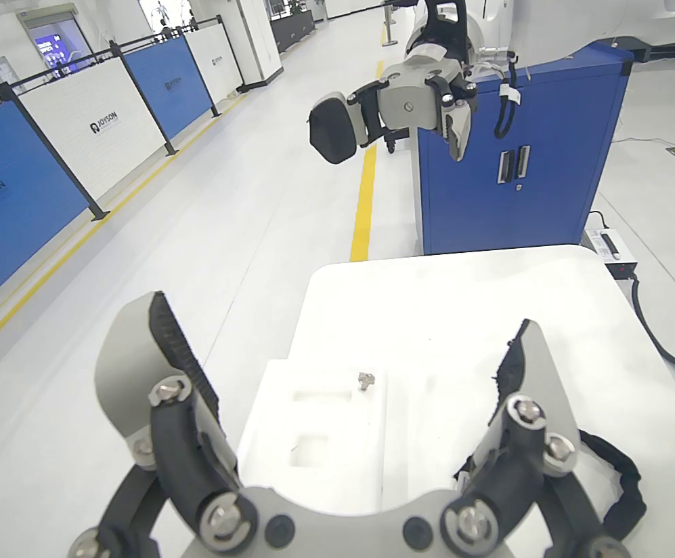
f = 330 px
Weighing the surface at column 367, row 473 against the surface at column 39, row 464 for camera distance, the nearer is the surface at column 367, row 473.
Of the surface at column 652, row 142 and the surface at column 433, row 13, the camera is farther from the surface at column 652, row 142.
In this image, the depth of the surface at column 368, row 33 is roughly 5.89 m.
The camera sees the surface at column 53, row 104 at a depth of 2.74 m.
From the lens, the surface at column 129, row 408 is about 0.07 m away.
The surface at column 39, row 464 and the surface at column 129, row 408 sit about 1.79 m from each other.
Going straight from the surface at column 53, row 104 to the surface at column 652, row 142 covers 4.62 m.
